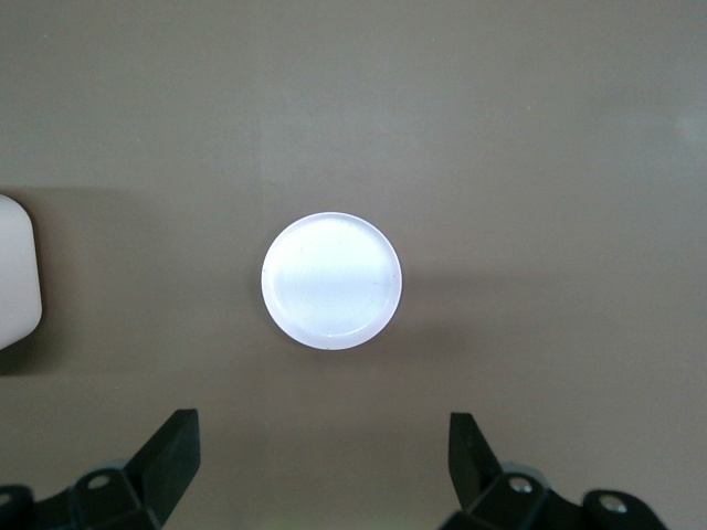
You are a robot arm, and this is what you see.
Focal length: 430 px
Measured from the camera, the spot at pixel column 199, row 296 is 58.5 cm away.
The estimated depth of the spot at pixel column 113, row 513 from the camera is 9.5 cm.
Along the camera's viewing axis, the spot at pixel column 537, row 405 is 61.2 cm out.
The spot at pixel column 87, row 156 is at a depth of 55.4 cm.
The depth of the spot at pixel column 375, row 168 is 56.0 cm.
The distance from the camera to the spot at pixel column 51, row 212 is 56.5 cm.
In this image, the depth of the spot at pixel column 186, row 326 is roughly 59.1 cm.
